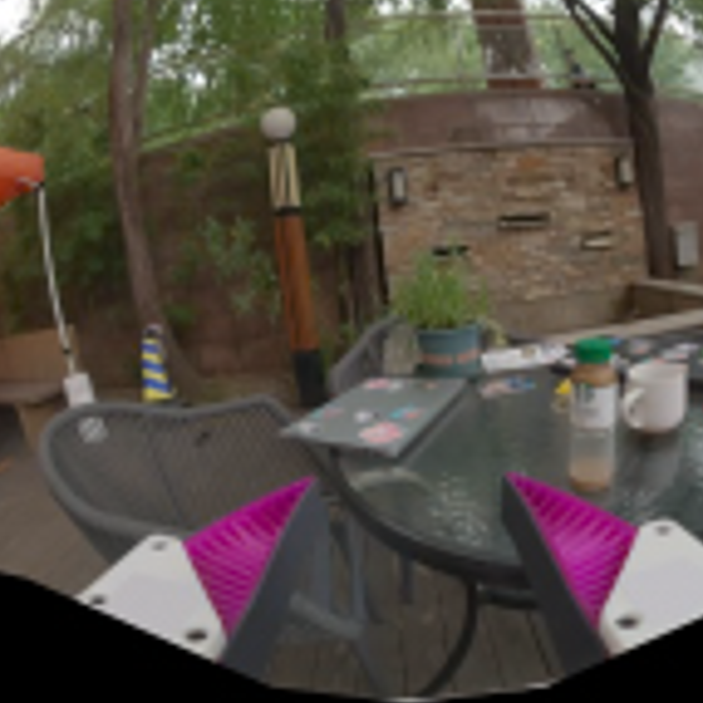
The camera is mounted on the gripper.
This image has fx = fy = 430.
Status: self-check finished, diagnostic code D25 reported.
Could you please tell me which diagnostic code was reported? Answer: D25
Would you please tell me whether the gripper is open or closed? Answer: It is open.
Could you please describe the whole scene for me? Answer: This is an outdoor patio with a wooden deck, where a glass-topped table holds a laptop covered in stickers, a potted plant, a bottle and a white mug. Dark woven chairs stand by the table, and behind it are a stone-faced wall, trees and a post topped with a pale ball. Part of an orange canopy and a blue and yellow striped cone are on the left.
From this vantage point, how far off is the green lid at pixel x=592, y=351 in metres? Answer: 0.37 m
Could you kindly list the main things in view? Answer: Table, chairs, laptop, potted plant, bottle, mug, striped cone, trees, stone wall.
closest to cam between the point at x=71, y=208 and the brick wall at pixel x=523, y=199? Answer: The point at x=71, y=208
